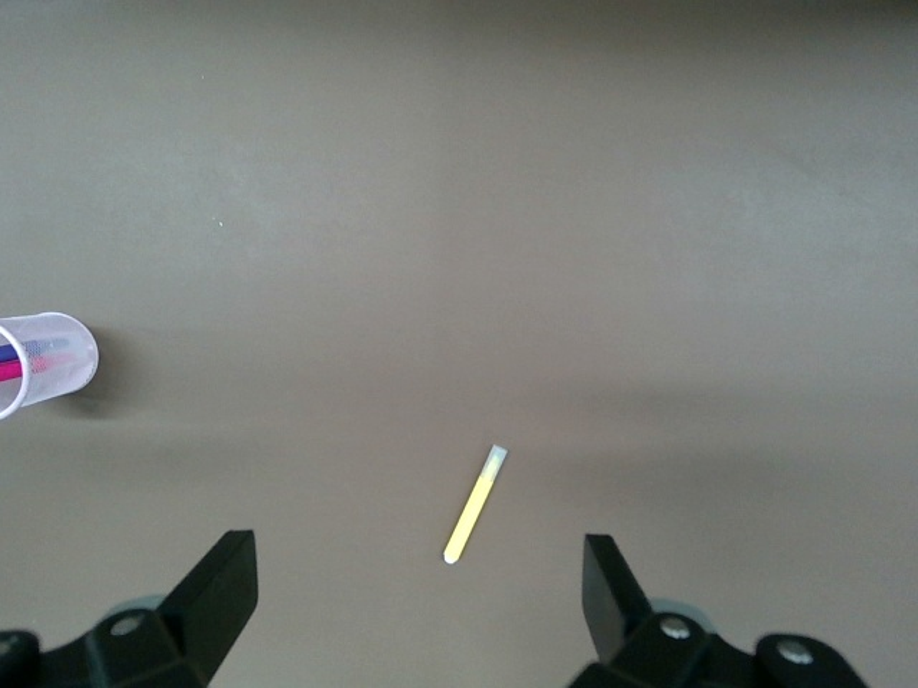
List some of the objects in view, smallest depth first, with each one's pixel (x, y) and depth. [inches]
white mesh pen cup: [43, 356]; 18.4 in
pink pen: [9, 370]; 18.4 in
blue pen: [7, 353]; 18.6 in
yellow marker: [453, 549]; 22.4 in

